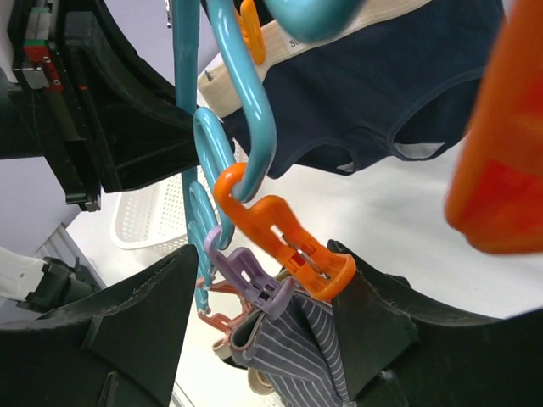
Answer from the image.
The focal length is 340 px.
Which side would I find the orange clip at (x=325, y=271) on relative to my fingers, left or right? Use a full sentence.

In this image, the orange clip at (x=325, y=271) sits on the gripper's right.

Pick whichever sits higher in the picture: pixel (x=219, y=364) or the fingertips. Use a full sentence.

In the picture, the fingertips appear higher than pixel (x=219, y=364).

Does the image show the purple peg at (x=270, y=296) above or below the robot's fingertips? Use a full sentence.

In the image, the purple peg at (x=270, y=296) is below the robot's fingertips.

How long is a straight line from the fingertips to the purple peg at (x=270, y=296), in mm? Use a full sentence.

The separation between the fingertips and the purple peg at (x=270, y=296) measures 22 mm.

